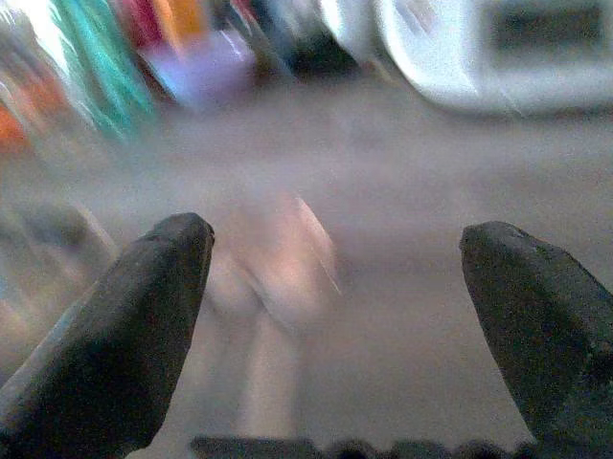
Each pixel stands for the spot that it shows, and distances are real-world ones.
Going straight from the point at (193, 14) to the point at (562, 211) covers 54.7 centimeters.
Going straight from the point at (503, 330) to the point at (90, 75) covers 46.4 centimeters.
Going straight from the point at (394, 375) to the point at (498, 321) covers 6.0 centimeters.
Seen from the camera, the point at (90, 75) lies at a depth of 41.1 centimeters.
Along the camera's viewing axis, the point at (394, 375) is 13.4 centimeters out.
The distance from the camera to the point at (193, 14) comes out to 55.6 centimeters.
